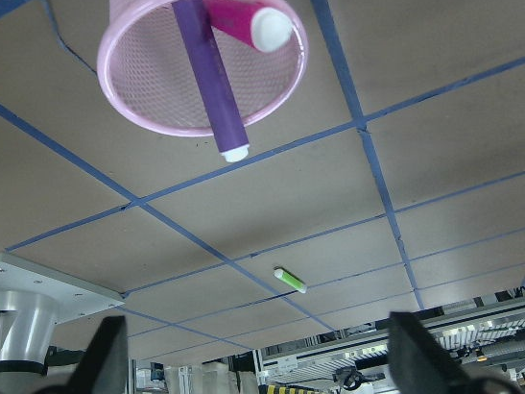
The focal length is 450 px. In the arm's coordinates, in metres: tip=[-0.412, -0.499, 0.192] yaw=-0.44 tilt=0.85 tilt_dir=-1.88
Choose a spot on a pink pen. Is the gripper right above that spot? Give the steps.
Pink pen: pixel (261, 26)
Spot straight below the gripper: (221, 156)
Gap right in the picture ≈ 0.015 m
Gap up in the picture ≈ 0.066 m
Picture right, in the arm's axes = (cos(yaw), sin(yaw)) = (cos(-0.44), sin(-0.44)) = (0.905, -0.426)
Picture up, in the arm's axes = (-sin(yaw), cos(yaw)) = (0.426, 0.905)
Move = gap right × picture right + gap up × picture up = 0.015 × (0.905, -0.426) + 0.066 × (0.426, 0.905) = (0.042, 0.053) m
New position = tip + move = (-0.412, -0.499) + (0.042, 0.053) = (-0.370, -0.446) m
Distance to move = √(0.042² + 0.053²) = 0.068 m
Lined up (within 0.02 m)? 0.068 ≥ 0.02, so no
